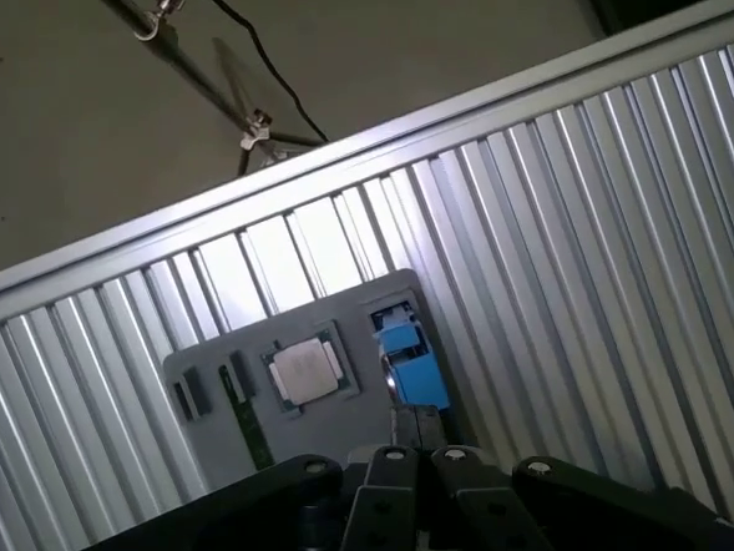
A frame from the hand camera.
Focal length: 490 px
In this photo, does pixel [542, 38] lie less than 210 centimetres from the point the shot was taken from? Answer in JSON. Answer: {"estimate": true}
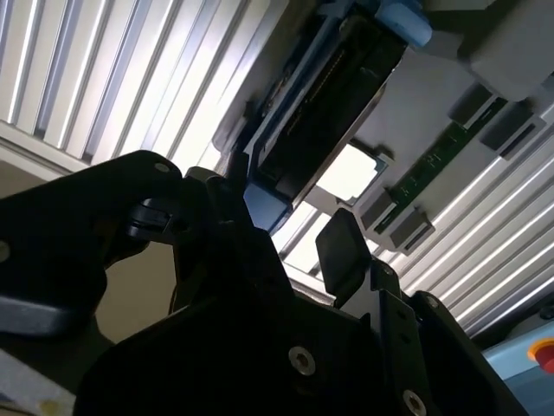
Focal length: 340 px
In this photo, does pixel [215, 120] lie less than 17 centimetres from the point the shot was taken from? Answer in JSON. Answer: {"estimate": false}
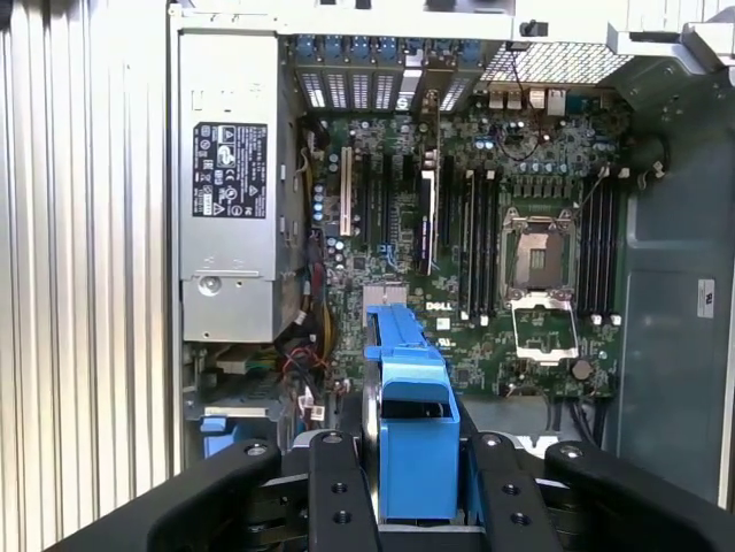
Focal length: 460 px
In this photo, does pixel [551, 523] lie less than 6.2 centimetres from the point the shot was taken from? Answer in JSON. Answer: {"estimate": false}
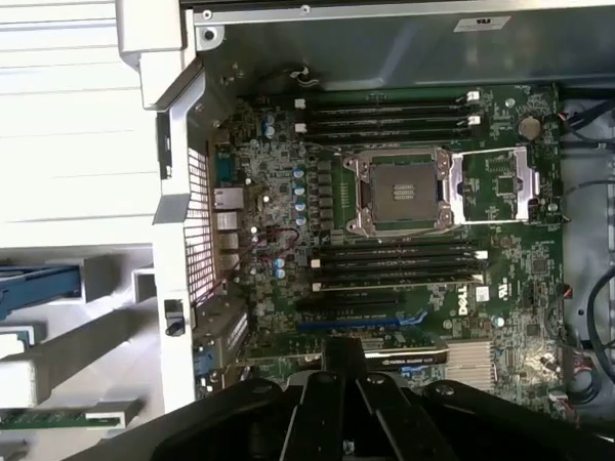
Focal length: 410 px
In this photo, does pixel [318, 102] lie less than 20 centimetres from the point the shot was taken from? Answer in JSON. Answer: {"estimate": false}
